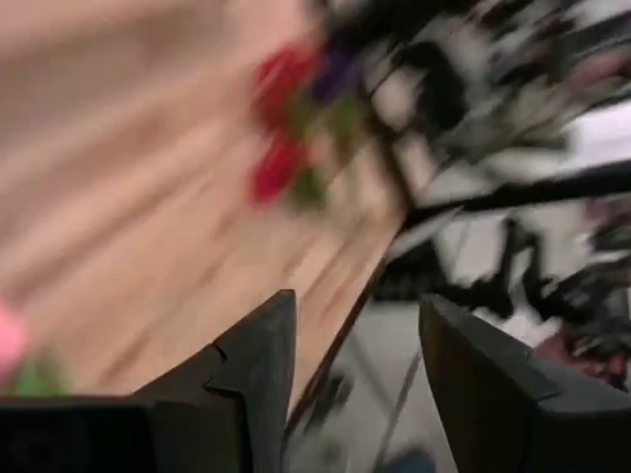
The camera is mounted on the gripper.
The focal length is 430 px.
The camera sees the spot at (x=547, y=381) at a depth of 2.5 in.
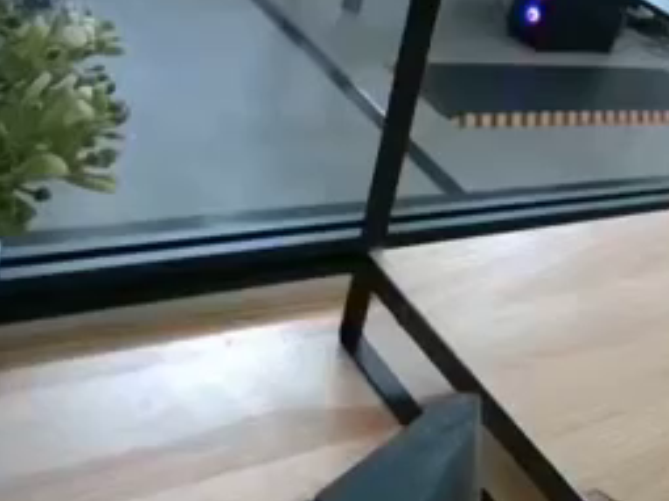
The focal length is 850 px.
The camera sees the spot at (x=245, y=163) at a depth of 94.0 in.
